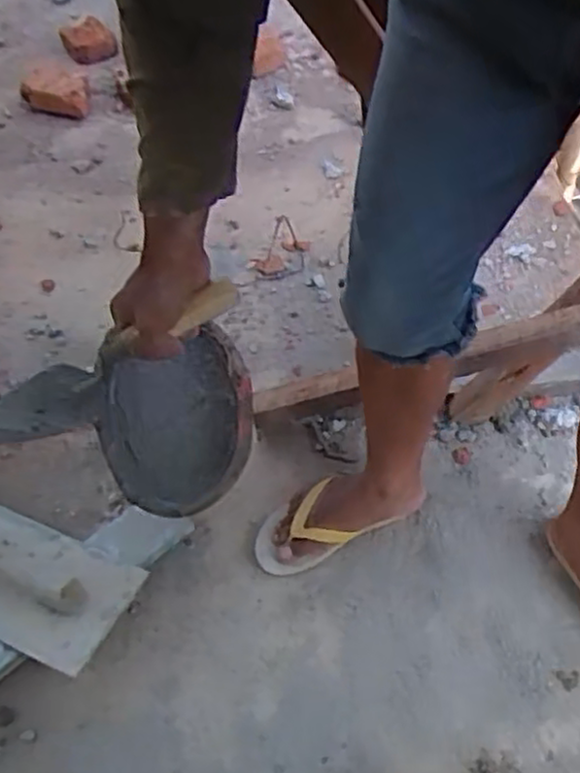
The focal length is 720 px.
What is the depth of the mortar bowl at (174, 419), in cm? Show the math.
Endpoints: (200, 326), (200, 512)
Real span ~ 23.2 cm
Span in pixels = 512 - 326 = 186 px
Distance from the camera = focal length * real span / span in pixels = 720 * 23.2 / 186 = 89.8 cm
